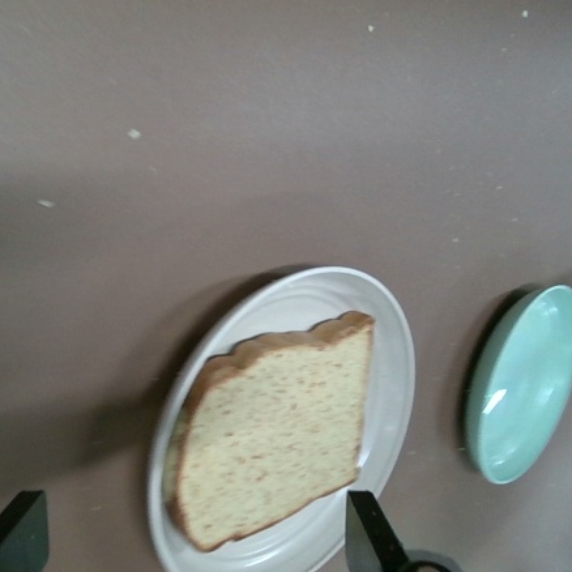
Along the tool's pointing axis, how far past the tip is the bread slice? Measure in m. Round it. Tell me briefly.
The axial distance from the jaws to the bread slice is 0.11 m.
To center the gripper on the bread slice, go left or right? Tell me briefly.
Compared with the jaws, the bread slice is off to the right.
